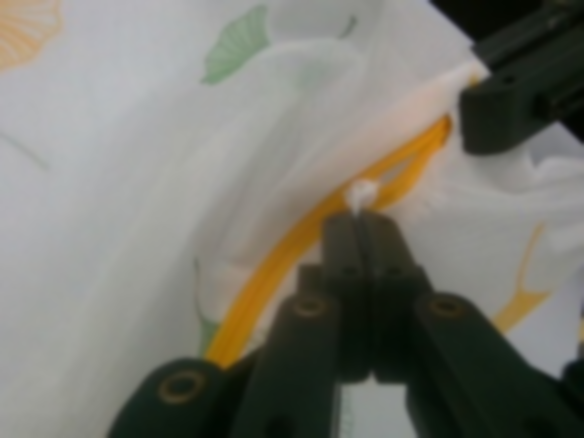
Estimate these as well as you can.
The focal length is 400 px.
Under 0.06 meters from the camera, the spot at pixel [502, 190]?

nope

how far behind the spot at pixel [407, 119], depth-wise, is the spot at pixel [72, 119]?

0.046 meters, approximately.

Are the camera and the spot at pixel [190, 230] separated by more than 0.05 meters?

yep

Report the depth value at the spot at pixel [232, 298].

It's 0.112 meters away.

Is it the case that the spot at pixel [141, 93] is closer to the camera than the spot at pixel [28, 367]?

nope

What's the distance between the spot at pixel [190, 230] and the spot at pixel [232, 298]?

It comes to 0.022 meters.

